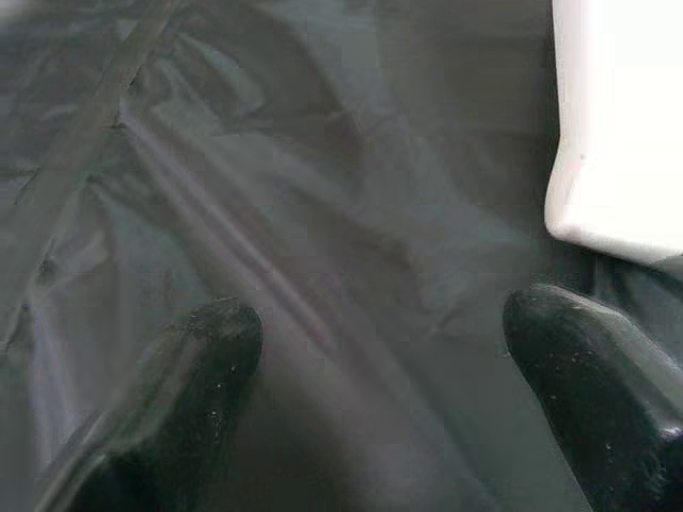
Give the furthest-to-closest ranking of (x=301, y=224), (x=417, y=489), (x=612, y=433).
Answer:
1. (x=301, y=224)
2. (x=417, y=489)
3. (x=612, y=433)

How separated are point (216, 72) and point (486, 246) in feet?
0.483

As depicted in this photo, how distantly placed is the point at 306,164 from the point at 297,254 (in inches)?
1.58

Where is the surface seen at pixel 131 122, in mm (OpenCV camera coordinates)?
(-89, -55, 177)

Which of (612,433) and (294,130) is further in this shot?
(294,130)

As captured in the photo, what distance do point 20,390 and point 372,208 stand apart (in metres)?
0.119

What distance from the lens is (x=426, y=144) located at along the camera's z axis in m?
0.167

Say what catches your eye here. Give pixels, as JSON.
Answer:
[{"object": "white plastic tabletop", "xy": [614, 127]}]

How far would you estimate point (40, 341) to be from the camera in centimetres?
12.7

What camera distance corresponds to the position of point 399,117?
175 mm

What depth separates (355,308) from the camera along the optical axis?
134 millimetres

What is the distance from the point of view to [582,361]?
7.1 centimetres

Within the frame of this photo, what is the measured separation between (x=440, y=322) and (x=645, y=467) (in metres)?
0.074

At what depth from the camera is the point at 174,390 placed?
65 mm

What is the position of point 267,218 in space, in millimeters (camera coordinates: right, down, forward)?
(-28, -13, 151)

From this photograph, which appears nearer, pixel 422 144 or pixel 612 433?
pixel 612 433

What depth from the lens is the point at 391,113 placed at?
0.580 feet

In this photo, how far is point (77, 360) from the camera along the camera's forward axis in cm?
12.3
